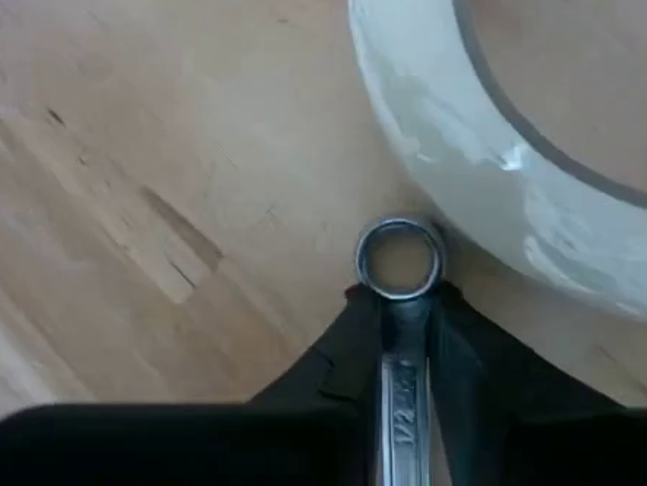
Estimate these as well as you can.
[request] whats the distance gripper tips -> the small silver wrench at (403, 420)
[reply] approx. 0.026 meters
